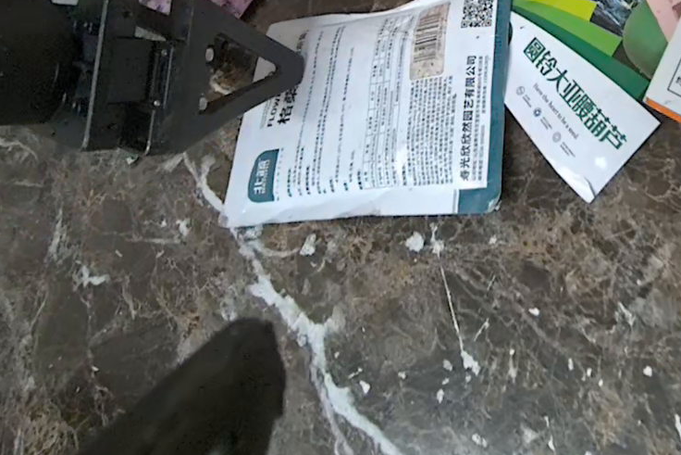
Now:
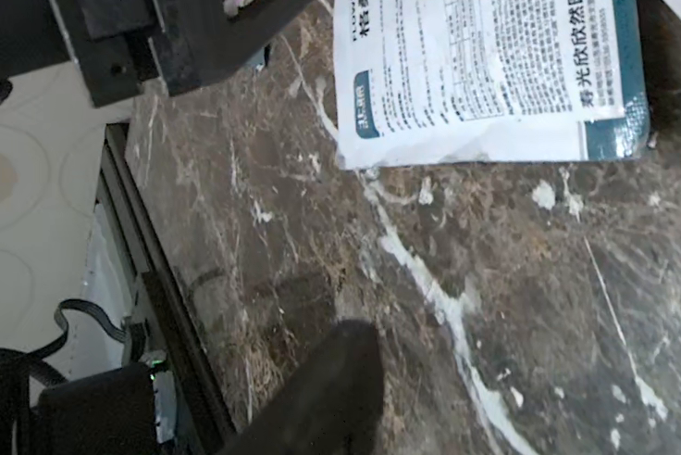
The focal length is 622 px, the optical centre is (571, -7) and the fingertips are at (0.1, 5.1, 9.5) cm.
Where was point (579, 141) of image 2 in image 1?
[453, 201]
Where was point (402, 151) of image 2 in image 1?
[297, 211]
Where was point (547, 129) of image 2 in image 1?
[431, 194]
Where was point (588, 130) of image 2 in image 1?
[460, 195]
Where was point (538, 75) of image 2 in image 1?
[433, 159]
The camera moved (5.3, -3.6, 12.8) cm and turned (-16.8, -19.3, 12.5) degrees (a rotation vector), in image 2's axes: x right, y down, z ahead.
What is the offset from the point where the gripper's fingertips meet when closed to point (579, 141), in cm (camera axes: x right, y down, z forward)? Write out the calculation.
Same point in image 1: (453, 201)
Lens distortion: small, but non-square pixels can throw off triangulation
Depth by eye ≈ 16.7 cm
Right of the camera ≈ 0.2 cm
Down from the camera ≈ 3.7 cm
From the fingertips = (right, down, depth) − fingertips = (0.2, 3.7, 16.7) − (0.1, 5.1, 9.5) = (0.1, -1.4, 7.2) cm
Between the fingers? no
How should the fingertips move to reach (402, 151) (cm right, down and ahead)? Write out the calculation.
Same point in image 1: (297, 211)
Lens distortion: small
Corrected for the turn = (297, 211) rotated by (16.8, 19.3, -12.5) degrees = (558, 37)
Shift in x = 558 − 402 = 156 px
Pixels from centre = 558 − 571 = -13 px
Depth = (focal length × move right − pixels from centre × move ahead) / shift = (622 × 5.3 − (-13) × 12.8) / 156 = (3296.6 − (-166.4)) / 156 = 3463 / 156 = 22.2 cm
Right of the camera ≈ -6.0 cm
Down from the camera ≈ 5.2 cm
From the fingertips = (right, down, depth) − fingertips = (-6.0, 5.2, 22.2) − (0.1, 5.1, 9.5) = (-6.1, 0.1, 12.7) cm
Between the fingers? no
